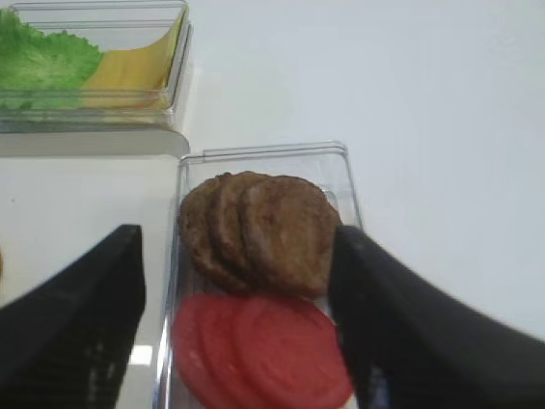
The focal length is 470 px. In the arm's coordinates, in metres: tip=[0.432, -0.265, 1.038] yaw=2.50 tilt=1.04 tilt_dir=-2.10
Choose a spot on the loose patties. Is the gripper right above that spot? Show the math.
Loose patties: at (260, 230)
Going straight down, the gripper lands at: (289, 399)
Error right in the picture ≈ -0.011 m
Error up in the picture ≈ 0.099 m
Picture right, in the arm's axes = (cos(yaw), sin(yaw)) = (cos(2.50), sin(2.50)) = (-0.801, 0.598)
Picture up, in the arm's axes = (-sin(yaw), cos(yaw)) = (-0.598, -0.801)
Move = error right · picture right + error up · picture up = -0.011 · (-0.801, 0.598) + 0.099 · (-0.598, -0.801) = (-0.050, -0.086) m
Target = tip + move = (0.432, -0.265) + (-0.050, -0.086) = (0.382, -0.351) m
Distance to move = √((-0.050)² + (-0.086)²) = 0.099 m
Lined up (within 0.02 m)? 0.099 ≥ 0.02, so no
